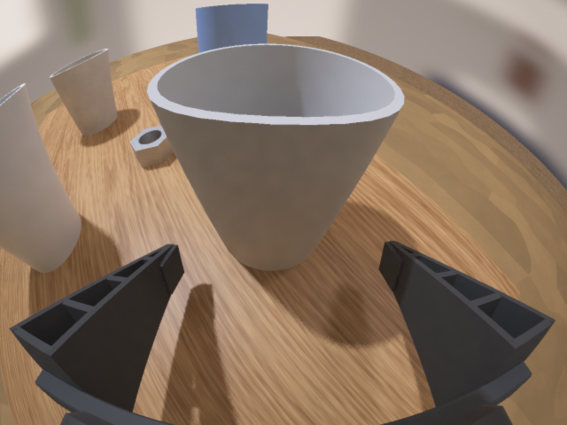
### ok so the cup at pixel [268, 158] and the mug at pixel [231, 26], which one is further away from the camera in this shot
mug

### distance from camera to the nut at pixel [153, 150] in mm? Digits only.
151

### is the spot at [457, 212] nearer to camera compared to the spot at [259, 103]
nope

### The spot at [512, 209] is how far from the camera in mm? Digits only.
162

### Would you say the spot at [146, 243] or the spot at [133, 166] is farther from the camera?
spot at [133, 166]

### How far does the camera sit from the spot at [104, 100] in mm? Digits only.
181

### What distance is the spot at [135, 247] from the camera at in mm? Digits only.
116

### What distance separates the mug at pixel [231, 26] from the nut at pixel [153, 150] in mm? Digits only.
143

